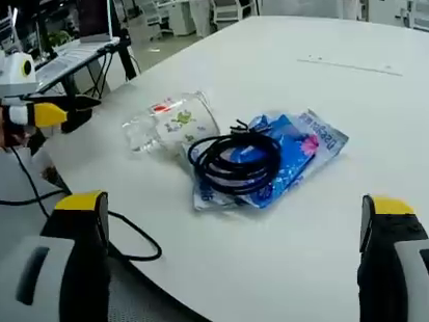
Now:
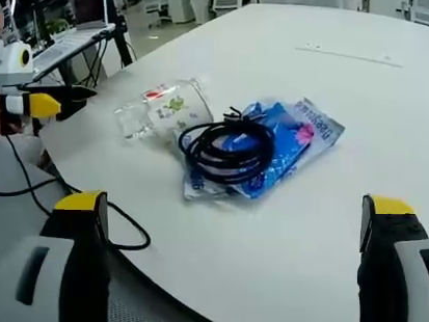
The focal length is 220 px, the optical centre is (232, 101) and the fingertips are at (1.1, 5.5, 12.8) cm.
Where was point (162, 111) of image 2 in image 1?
[170, 125]
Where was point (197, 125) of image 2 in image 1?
[205, 138]
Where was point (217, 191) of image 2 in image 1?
[226, 202]
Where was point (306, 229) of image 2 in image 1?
[313, 236]
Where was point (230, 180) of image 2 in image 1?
[238, 191]
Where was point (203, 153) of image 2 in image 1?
[211, 164]
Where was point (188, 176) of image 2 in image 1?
[197, 187]
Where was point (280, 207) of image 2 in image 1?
[288, 216]
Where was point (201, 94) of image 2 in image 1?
[207, 107]
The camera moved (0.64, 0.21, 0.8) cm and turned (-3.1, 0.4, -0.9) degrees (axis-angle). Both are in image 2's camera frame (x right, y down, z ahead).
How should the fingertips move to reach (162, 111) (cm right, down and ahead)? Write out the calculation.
In image 1: (170, 125)
Lens distortion: small
Without the rotation = (170, 125) rotated by (3.1, -0.4, 0.9) degrees = (168, 112)
Parallax in x = 168 − 162 = 6 px, too small to triangulate
Estimated depth ≈ 29.4 cm
Right of the camera ≈ -9.7 cm
Down from the camera ≈ 1.4 cm
From the fingertips = (right, down, depth) − fingertips = (-9.7, 1.4, 29.4) − (1.1, 5.5, 12.8) = (-10.8, -4.1, 16.6) cm
Would the fingertips close on that exact spot? no
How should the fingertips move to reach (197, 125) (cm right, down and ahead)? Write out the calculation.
In image 1: (205, 138)
Lens distortion: small
Without the rotation = (205, 138) rotated by (3.1, -0.4, 0.9) degrees = (203, 125)
Parallax in x = 203 − 197 = 6 px, too small to triangulate
Estimated depth ≈ 28.6 cm
Right of the camera = (x − centre x) × depth / focal length = (197 − 232) × 28.6 / 220 = -4.5 cm
Down from the camera = (y − centre y) × depth / focal length = (125 − 101) × 28.6 / 220 = 3.1 cm
From the fingertips = (right, down, depth) − fingertips = (-4.5, 3.1, 28.6) − (1.1, 5.5, 12.8) = (-5.6, -2.4, 15.8) cm
Would the fingertips close on that exact spot? no
